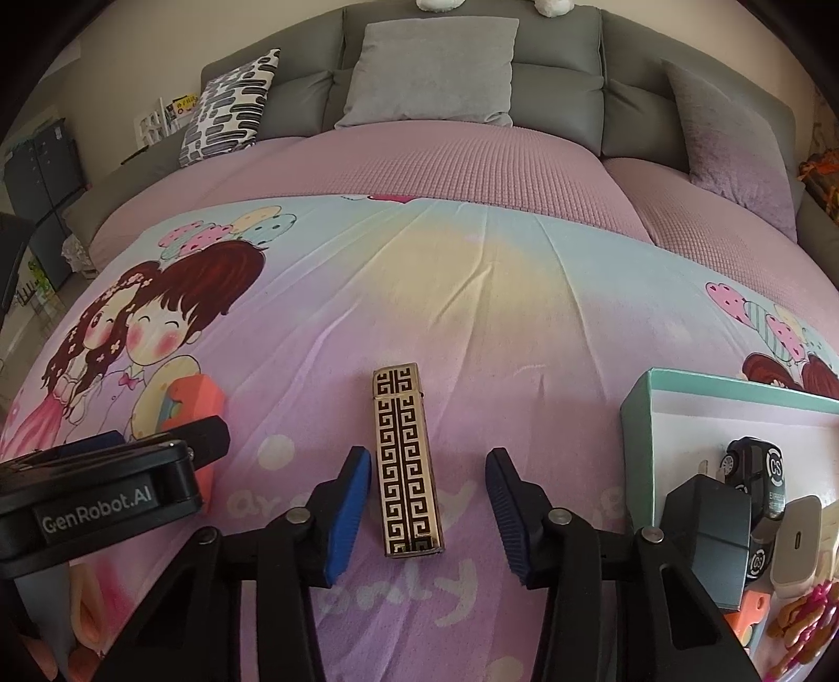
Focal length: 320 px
For a two-finger grasp, how wide is the gold lighter? -> 2.0 centimetres.
What's the spatial distance between the gold lighter at column 406, row 462 and the teal-rimmed white box at column 637, row 420? -> 9.5 centimetres.
